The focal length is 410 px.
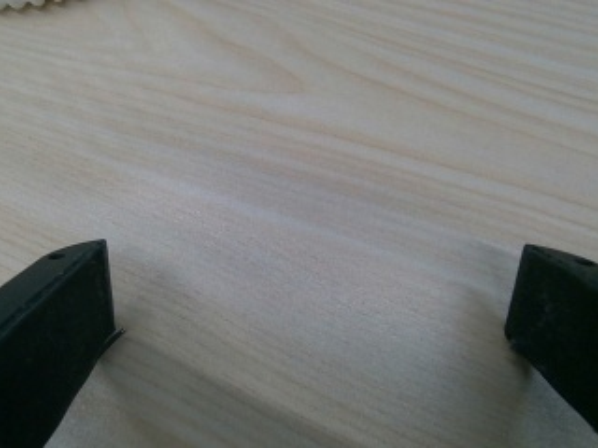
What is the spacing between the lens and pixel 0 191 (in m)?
0.110

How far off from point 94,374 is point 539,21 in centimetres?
17.9

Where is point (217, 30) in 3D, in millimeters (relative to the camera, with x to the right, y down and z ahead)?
(-29, -69, 142)

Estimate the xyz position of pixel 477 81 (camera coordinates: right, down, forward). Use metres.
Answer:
(0.057, -0.046, 0.135)

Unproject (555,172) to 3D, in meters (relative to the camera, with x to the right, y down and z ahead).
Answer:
(0.073, -0.015, 0.121)

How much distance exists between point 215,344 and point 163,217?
0.038 metres

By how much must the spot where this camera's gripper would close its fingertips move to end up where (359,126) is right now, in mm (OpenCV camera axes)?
(18, -36, 13)

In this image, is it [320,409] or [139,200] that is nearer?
[320,409]

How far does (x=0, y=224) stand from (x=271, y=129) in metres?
0.081

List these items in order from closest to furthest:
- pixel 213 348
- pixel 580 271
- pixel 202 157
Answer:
pixel 580 271, pixel 213 348, pixel 202 157

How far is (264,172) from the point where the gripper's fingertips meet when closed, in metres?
0.024

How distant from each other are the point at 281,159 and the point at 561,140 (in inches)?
3.28

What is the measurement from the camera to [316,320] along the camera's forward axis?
0.324 feet

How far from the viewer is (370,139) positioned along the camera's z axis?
0.405 ft

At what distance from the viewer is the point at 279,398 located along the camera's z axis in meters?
0.091

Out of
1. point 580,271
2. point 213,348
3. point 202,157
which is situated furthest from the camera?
point 202,157

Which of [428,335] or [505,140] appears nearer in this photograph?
[428,335]

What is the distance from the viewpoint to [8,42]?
0.447 ft

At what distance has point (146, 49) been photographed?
5.40 inches

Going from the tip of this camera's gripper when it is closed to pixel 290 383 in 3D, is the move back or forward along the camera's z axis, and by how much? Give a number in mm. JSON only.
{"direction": "back", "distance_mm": 21}

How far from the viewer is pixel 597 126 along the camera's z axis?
0.422ft

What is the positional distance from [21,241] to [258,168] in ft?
0.222

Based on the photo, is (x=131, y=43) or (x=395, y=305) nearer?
(x=395, y=305)

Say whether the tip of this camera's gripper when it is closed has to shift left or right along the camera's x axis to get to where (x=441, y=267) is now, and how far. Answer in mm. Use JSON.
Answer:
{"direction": "right", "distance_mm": 36}

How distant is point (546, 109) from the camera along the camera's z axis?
13.1 cm

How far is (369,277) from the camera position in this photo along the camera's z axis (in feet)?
0.342

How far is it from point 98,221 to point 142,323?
0.032 meters
